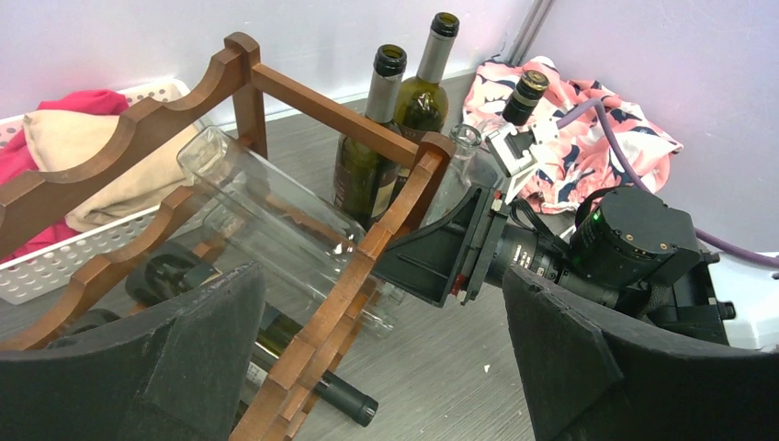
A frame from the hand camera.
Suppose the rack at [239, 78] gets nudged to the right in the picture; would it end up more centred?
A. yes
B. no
A. yes
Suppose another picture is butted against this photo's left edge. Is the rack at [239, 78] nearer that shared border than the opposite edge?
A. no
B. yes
B. yes
